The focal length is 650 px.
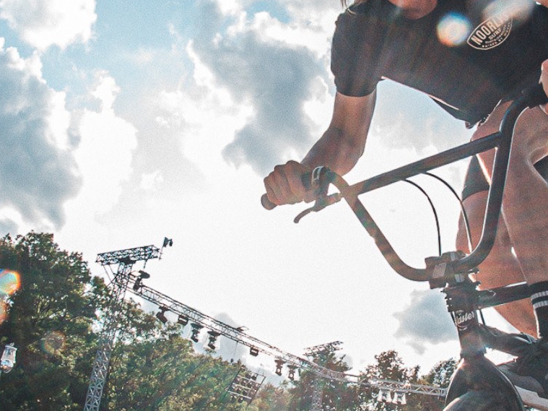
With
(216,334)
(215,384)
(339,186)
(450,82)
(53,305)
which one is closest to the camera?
(339,186)

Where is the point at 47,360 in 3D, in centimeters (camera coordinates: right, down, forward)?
(-1356, 939, 4026)

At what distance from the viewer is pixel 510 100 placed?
323 centimetres

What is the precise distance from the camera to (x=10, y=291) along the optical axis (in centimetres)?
3909

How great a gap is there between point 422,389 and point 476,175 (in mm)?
31558

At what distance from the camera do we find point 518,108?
2240 millimetres

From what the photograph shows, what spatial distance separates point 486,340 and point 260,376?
47280 mm

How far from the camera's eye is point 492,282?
354 cm

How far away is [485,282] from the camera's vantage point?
11.8ft

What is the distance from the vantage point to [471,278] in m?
2.66

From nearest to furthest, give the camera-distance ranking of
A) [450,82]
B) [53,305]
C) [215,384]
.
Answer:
1. [450,82]
2. [53,305]
3. [215,384]

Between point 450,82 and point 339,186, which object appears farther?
point 450,82

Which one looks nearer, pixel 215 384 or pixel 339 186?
pixel 339 186

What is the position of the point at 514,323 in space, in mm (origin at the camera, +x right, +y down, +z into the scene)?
(1389, 683, 3592)

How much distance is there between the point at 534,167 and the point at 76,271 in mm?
43207

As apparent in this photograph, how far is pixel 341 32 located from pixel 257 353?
98.0ft

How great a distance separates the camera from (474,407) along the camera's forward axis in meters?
2.21

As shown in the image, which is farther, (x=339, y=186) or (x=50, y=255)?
(x=50, y=255)

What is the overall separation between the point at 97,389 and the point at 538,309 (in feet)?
102

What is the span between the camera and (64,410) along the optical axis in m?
39.6

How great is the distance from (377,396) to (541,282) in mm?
58143

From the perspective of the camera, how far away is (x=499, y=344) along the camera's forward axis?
2.74m

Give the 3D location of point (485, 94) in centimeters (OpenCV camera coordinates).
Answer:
(109, -57, 328)
